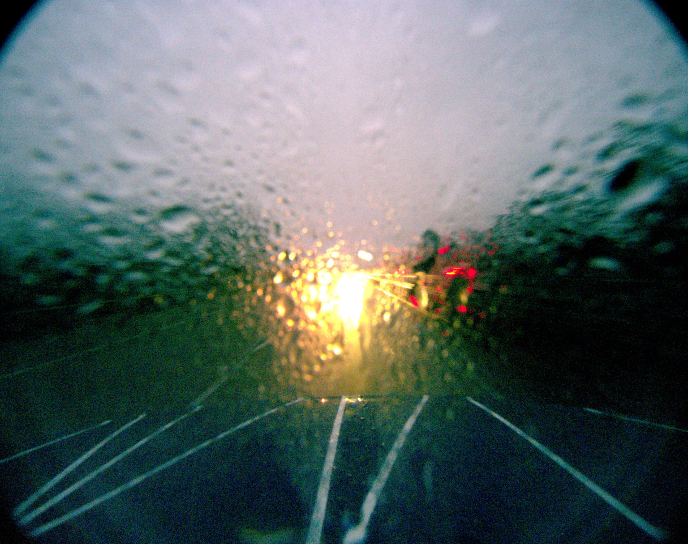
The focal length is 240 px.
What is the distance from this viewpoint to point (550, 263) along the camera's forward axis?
963 inches

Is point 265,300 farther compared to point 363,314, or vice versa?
point 265,300

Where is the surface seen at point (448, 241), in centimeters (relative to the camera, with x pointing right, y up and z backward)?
(2263, 739, -5319)

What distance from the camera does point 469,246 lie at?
129 feet

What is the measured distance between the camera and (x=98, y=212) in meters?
17.3

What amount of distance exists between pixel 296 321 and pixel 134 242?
56.2ft

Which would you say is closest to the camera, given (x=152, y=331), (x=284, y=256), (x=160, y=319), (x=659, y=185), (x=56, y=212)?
(x=152, y=331)

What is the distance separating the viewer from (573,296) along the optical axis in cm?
396

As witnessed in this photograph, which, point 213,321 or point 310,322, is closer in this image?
point 310,322

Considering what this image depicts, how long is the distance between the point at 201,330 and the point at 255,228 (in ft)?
63.1

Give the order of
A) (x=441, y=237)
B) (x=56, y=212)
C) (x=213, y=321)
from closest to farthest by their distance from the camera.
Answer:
(x=213, y=321) < (x=56, y=212) < (x=441, y=237)

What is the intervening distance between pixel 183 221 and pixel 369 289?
18.5 metres

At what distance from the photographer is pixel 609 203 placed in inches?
691

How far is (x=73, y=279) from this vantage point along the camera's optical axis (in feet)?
47.6

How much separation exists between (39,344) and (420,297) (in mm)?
14241

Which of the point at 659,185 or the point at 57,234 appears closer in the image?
the point at 57,234

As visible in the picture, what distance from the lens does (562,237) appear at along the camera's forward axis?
23.2m

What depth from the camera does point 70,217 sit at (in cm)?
1436

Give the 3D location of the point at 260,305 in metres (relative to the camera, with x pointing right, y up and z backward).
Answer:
(-4.70, -1.69, -13.35)

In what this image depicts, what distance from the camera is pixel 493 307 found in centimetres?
582

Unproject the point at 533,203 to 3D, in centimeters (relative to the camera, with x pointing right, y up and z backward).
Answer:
(2286, 860, -2938)

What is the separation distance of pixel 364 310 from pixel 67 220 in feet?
58.6

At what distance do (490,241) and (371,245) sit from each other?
22614mm
